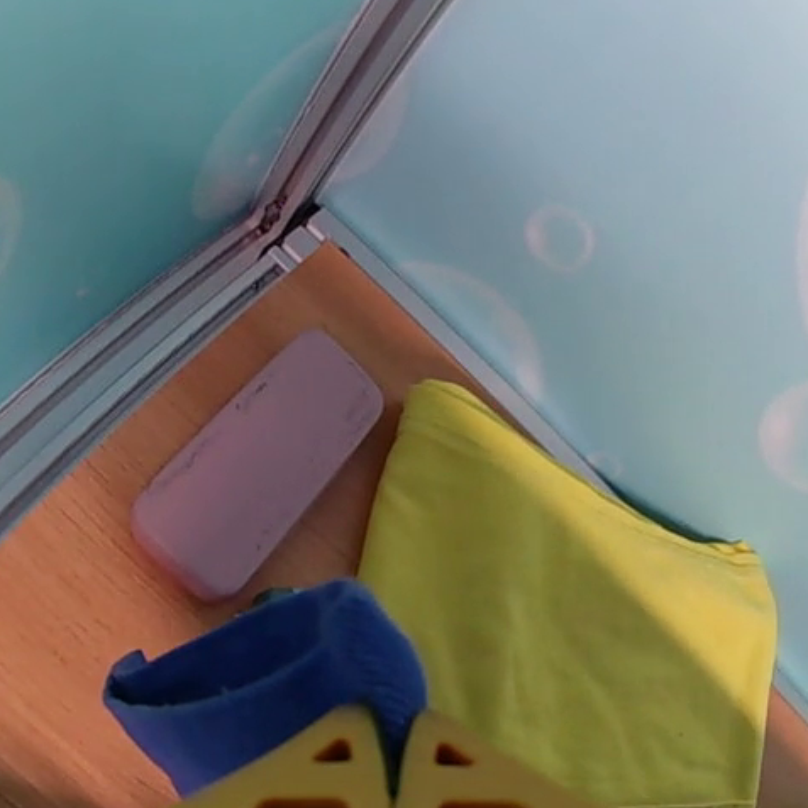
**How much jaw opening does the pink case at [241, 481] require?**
It's about 68 millimeters across.

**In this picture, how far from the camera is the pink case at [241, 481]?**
Around 356 millimeters.

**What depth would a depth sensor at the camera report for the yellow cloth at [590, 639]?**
I'd estimate 418 millimeters.

